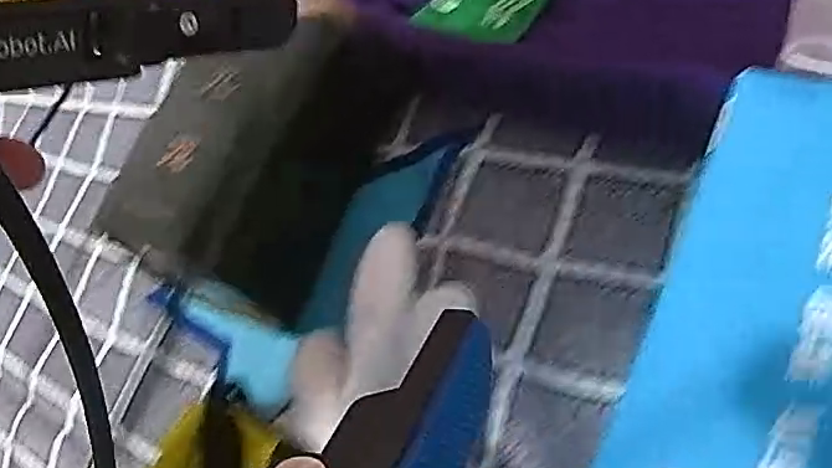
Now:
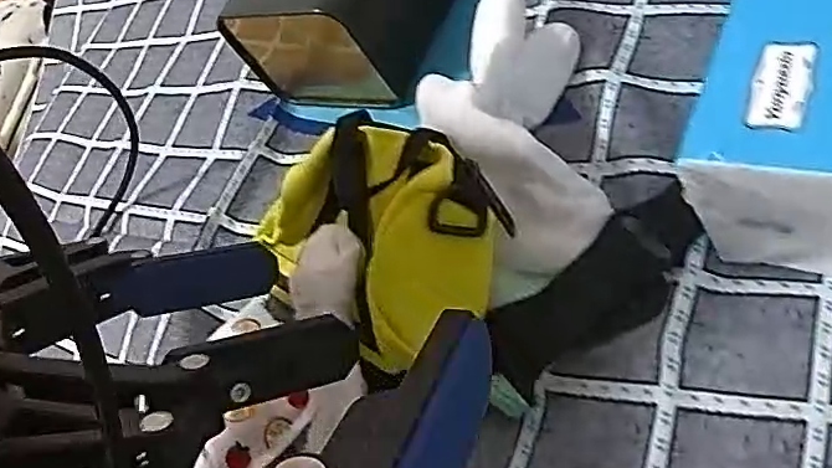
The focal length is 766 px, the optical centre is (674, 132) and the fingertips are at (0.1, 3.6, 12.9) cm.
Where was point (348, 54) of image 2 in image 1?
[222, 282]
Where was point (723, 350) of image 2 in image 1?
out of view
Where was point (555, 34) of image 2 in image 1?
[446, 301]
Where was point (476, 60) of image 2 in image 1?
[354, 325]
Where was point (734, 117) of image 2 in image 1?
out of view
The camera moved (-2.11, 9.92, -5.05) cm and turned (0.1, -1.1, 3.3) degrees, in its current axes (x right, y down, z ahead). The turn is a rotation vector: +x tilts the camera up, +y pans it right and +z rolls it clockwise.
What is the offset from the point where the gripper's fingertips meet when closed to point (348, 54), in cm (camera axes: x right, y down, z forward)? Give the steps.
Match in image 1: (222, 282)
Lens distortion: too large to triangulate
Estimated depth: about 28.9 cm
Right of the camera: about -13.2 cm
Down from the camera: about -3.2 cm
Offset = (right, down, depth) - fingertips = (-13.2, -3.2, 28.9) - (0.1, 3.6, 12.9) = (-13.3, -6.8, 16.0) cm
Between the fingers? no
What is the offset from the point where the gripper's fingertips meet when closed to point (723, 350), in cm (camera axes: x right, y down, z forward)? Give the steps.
Match in image 1: out of view, so can't triangulate
Estimated depth: about 21.5 cm
Right of the camera: about 1.4 cm
Down from the camera: about 6.3 cm
Offset = (right, down, depth) - fingertips = (1.4, 6.3, 21.5) - (0.1, 3.6, 12.9) = (1.3, 2.7, 8.6) cm
Between the fingers? no
